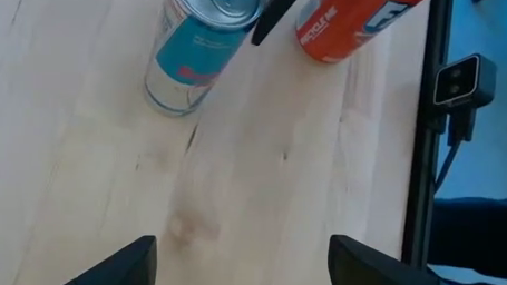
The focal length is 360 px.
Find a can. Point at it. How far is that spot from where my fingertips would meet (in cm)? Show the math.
Where the fingertips would meet: at (239, 250), depth ≈ 11.0 cm
Can: at (211, 11), depth ≈ 18.5 cm
Ahead = object depth - fingertip depth = 18.5 - 11.0 = 7.5 cm
Right of the fingertips ≈ -0.7 cm
Down from the fingertips ≈ -11.0 cm
Total distance = sqrt(ahead^2 + right^2 + down^2) = sqrt(7.5^2 + (-0.7)^2 + (-11.0)^2) = 13.3 cm
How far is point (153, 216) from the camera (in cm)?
29.3
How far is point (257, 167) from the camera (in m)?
0.326
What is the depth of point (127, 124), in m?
0.298
